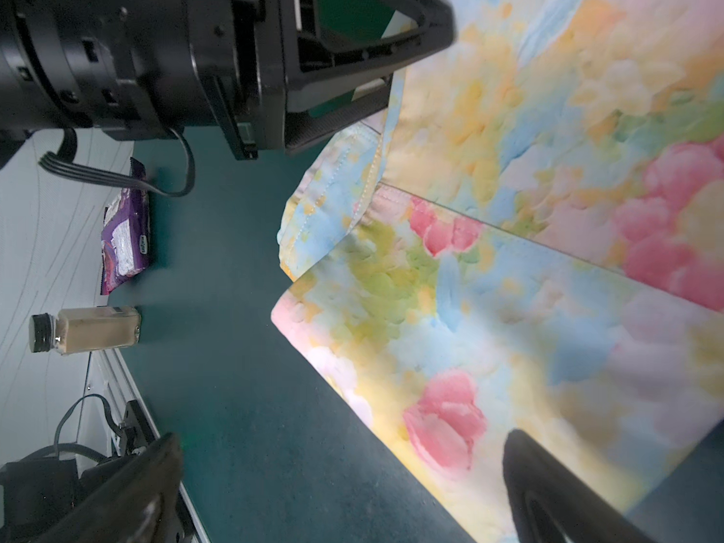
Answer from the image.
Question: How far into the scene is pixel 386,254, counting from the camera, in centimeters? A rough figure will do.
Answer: From the viewpoint of this photo, pixel 386,254 is 19 cm away.

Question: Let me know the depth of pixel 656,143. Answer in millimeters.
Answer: Looking through the camera, pixel 656,143 is about 127 mm away.

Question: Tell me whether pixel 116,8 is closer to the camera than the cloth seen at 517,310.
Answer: yes

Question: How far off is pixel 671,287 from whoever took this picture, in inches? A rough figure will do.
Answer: Measured from the camera, pixel 671,287 is 5 in away.

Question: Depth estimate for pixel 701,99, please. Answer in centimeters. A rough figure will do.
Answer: From the lens, pixel 701,99 is about 12 cm away.

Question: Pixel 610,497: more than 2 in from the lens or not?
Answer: yes

